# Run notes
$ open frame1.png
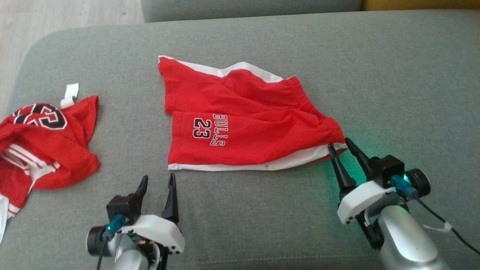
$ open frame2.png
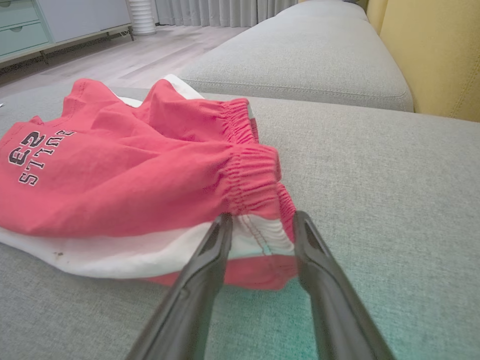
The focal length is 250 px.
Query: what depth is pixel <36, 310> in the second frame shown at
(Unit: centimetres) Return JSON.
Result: {"result_cm": 13.5}
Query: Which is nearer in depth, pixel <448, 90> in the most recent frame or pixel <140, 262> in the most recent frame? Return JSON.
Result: {"result": "pixel <140, 262> in the most recent frame"}
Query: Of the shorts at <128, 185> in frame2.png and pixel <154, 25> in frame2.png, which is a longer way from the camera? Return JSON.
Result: {"result": "pixel <154, 25> in frame2.png"}
